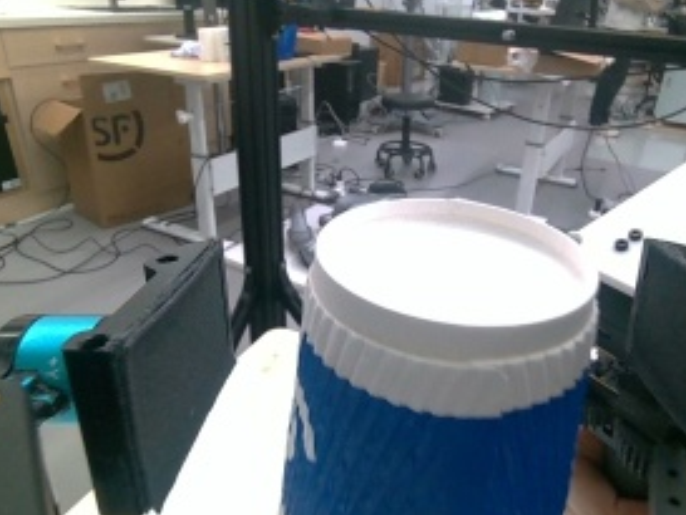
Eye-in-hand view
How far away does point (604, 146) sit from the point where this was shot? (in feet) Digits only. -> 11.6
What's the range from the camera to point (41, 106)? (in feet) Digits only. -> 8.1
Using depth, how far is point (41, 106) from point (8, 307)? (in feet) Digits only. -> 3.3
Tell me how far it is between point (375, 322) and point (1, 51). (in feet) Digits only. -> 9.3
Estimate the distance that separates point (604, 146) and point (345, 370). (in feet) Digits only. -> 12.9
